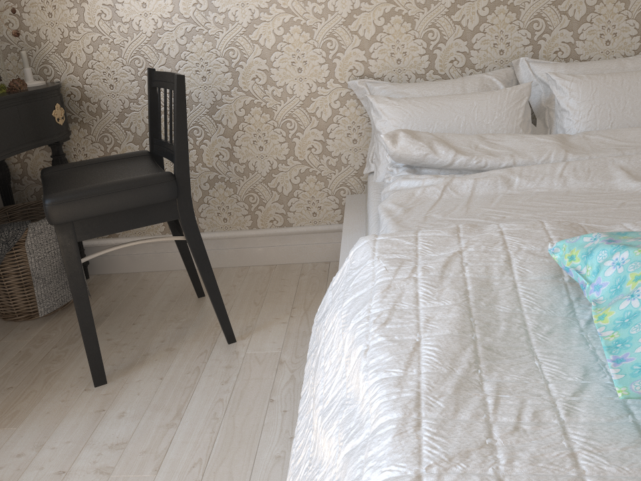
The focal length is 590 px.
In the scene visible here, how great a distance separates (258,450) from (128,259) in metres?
1.31

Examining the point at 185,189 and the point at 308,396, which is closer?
the point at 308,396

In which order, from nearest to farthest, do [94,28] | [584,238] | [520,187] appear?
[584,238], [520,187], [94,28]

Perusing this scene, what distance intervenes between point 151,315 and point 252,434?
0.80 m

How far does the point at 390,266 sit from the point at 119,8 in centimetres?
166

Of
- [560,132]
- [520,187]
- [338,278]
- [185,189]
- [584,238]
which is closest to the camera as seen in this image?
[584,238]

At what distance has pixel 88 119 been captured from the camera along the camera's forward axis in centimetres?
229

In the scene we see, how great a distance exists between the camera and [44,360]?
1.92 metres

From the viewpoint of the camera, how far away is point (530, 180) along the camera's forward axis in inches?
61.2

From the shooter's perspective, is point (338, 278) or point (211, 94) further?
point (211, 94)

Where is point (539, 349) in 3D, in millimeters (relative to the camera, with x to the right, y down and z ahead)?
(310, 153, 850)

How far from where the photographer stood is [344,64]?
7.03ft

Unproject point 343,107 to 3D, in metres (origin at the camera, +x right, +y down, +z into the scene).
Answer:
(0.09, -0.51, 2.20)

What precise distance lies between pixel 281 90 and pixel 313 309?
2.71 ft

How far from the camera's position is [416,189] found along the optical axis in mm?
1577

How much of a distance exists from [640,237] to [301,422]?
2.17ft

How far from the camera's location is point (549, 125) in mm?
1962

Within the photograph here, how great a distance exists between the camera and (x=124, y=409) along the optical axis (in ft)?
5.41

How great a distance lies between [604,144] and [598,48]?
0.57 metres

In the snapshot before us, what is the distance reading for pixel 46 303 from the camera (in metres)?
2.13

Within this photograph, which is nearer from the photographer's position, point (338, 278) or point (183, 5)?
point (338, 278)

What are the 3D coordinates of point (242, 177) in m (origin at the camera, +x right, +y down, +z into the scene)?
(-0.31, -0.25, 2.34)

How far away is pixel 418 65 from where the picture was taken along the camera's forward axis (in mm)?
2124
